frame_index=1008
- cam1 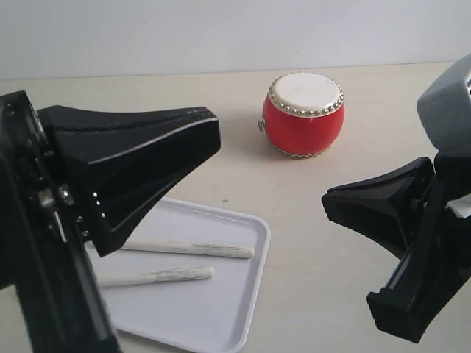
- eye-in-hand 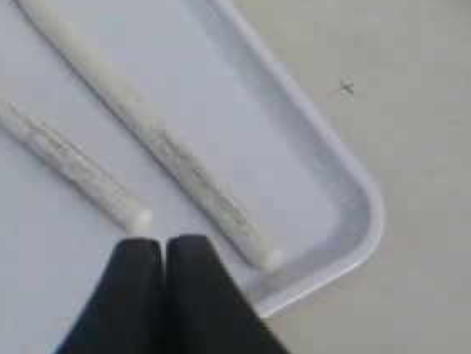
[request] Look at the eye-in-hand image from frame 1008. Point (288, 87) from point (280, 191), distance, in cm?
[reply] 5.7
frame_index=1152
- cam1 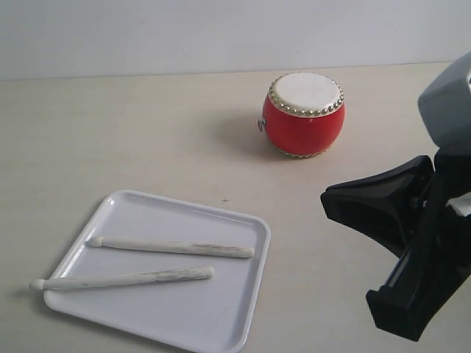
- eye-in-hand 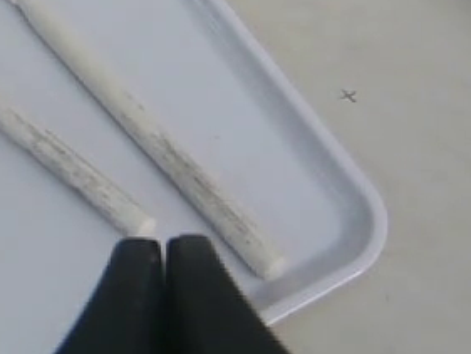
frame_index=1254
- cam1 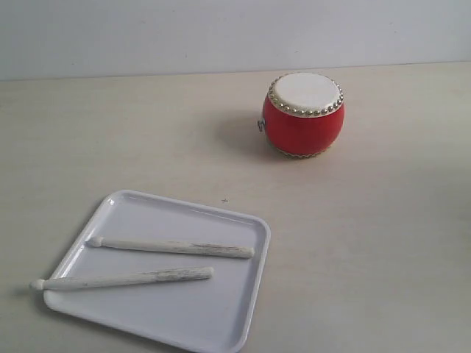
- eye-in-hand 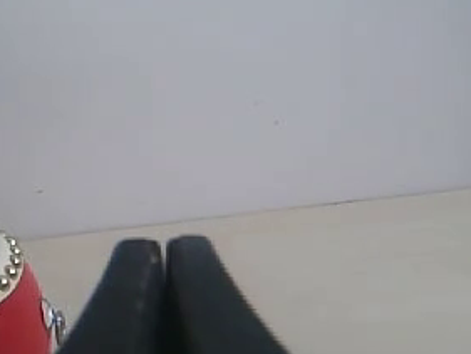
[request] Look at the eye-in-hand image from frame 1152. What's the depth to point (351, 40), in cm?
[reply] 44.3
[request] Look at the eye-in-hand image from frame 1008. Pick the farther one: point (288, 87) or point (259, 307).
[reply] point (288, 87)
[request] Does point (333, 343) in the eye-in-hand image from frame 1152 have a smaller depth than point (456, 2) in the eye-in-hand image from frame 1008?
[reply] yes
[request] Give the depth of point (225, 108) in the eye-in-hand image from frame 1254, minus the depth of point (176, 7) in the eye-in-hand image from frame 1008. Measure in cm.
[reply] 21.0
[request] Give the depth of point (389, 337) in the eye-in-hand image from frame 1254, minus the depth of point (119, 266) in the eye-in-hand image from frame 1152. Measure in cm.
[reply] 44.2
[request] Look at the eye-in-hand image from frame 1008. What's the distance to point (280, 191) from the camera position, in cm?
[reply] 39.5
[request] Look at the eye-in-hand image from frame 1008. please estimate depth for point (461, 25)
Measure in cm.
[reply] 44.3
